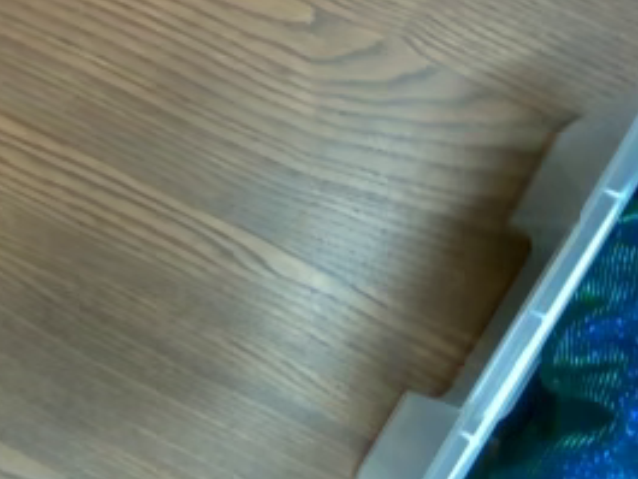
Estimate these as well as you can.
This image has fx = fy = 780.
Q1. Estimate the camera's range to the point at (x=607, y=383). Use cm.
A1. The z-distance from the camera to the point at (x=607, y=383) is 31 cm.

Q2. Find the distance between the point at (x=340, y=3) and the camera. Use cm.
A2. The point at (x=340, y=3) is at a depth of 43 cm.

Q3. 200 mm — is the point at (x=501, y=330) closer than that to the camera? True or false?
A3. False.

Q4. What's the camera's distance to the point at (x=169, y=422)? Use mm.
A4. The camera is separated from the point at (x=169, y=422) by 412 mm.

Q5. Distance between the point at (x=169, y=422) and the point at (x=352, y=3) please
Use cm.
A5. The segment joining the point at (x=169, y=422) and the point at (x=352, y=3) has a length of 24 cm.

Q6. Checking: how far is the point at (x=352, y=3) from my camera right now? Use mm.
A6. In camera coordinates, the point at (x=352, y=3) has a depth of 429 mm.

